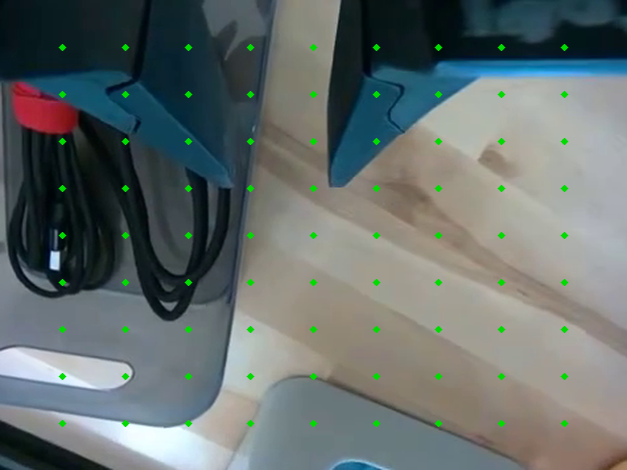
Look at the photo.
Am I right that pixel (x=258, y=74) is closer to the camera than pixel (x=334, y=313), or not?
Yes
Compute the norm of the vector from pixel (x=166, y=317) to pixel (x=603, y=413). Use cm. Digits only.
26.2
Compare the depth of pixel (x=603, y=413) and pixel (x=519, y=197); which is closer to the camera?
pixel (x=519, y=197)
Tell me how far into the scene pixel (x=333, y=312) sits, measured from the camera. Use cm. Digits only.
23.7
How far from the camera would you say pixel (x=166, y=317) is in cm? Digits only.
21.7
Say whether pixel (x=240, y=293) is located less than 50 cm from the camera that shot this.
Yes
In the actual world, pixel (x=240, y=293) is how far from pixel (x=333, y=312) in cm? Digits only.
5.2
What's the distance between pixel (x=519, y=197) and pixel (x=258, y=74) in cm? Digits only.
14.3
